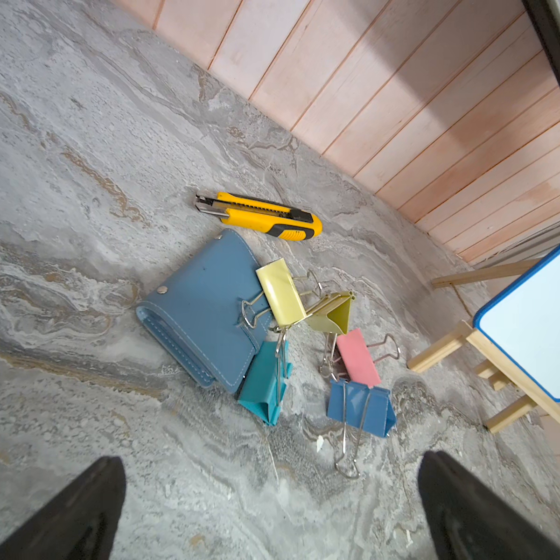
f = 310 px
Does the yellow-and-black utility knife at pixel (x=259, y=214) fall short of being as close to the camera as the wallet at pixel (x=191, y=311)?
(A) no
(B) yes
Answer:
B
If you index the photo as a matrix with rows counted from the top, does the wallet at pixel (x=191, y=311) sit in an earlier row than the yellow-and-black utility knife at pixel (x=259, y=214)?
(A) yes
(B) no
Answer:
B
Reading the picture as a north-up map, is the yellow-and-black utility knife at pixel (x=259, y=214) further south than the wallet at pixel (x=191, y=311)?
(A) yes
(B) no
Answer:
B
